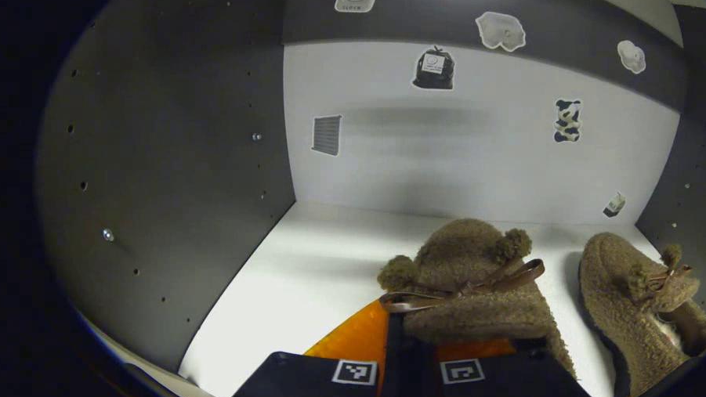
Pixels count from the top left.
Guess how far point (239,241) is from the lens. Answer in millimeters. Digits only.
195

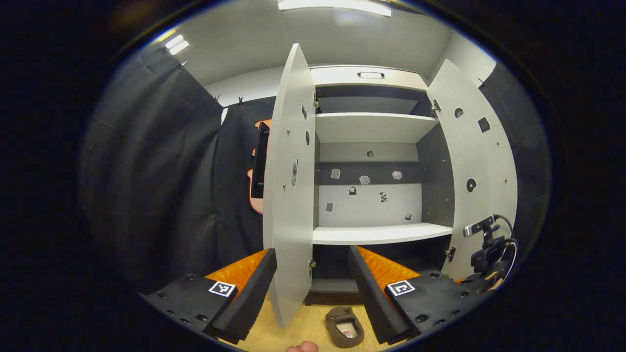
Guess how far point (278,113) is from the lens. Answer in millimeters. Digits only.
226

